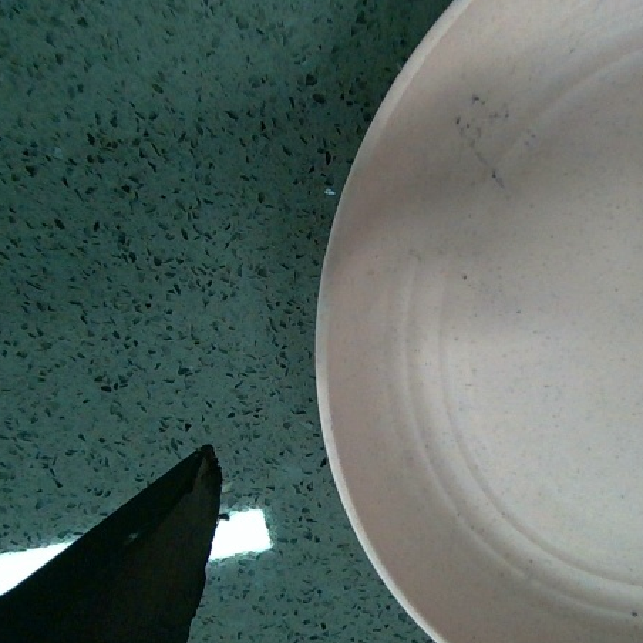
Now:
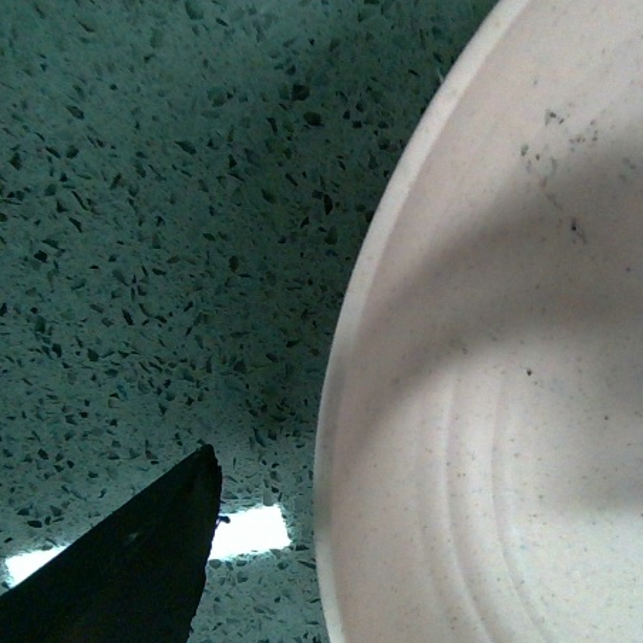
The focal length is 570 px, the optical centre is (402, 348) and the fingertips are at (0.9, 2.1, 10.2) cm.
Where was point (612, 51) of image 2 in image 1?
[515, 58]
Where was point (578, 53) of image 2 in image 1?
[491, 59]
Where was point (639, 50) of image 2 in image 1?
[533, 58]
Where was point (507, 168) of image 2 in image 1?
[446, 132]
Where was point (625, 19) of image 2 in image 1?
[520, 38]
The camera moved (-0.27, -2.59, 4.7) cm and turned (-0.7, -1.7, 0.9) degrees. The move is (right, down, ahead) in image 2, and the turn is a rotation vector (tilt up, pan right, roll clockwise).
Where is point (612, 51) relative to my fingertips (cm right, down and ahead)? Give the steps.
Match in image 1: (515, 58)
Lens distortion: small
Corrected for the turn = (515, 58) rotated by (0.7, 1.7, -0.9) degrees = (529, 45)
Parallax in x = 529 - 612 = -83 px
Pixels from centre = 529 - 402 = 127 px
Depth = (focal length * move right - pixels from centre * move ahead) / parallax = (570 * (-0.27) - 127 * 4.7) / (-83) = (-153.9 - 596.9) / (-83) = -750.8 / (-83) = 9.0 cm
Right of the camera = (x - centre x) * depth / focal length = (612 - 402) * 9.0 / 570 = 3.3 cm
Down from the camera = (y - centre y) * depth / focal length = (51 - 348) * 9.0 / 570 = -4.7 cm
Offset = (right, down, depth) - fingertips = (3.3, -4.7, 9.0) - (0.9, 2.1, 10.2) = (2.4, -6.8, -1.2) cm
If I closed now, would that point be between the fingertips? no
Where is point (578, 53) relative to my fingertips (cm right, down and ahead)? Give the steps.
Match in image 1: (491, 59)
Lens distortion: small
Corrected for the turn = (491, 59) rotated by (0.7, 1.7, -0.9) degrees = (504, 47)
Parallax in x = 504 - 578 = -74 px
Pixels from centre = 504 - 402 = 102 px
Depth = (focal length * move right - pixels from centre * move ahead) / parallax = (570 * (-0.27) - 102 * 4.7) / (-74) = (-153.9 - 479.4) / (-74) = -633.3 / (-74) = 8.6 cm
Right of the camera = (x - centre x) * depth / focal length = (578 - 402) * 8.6 / 570 = 2.7 cm
Down from the camera = (y - centre y) * depth / focal length = (53 - 348) * 8.6 / 570 = -4.5 cm
Offset = (right, down, depth) - fingertips = (2.7, -4.5, 8.6) - (0.9, 2.1, 10.2) = (1.8, -6.6, -1.6) cm
If I closed now, would that point be between the fingertips? no
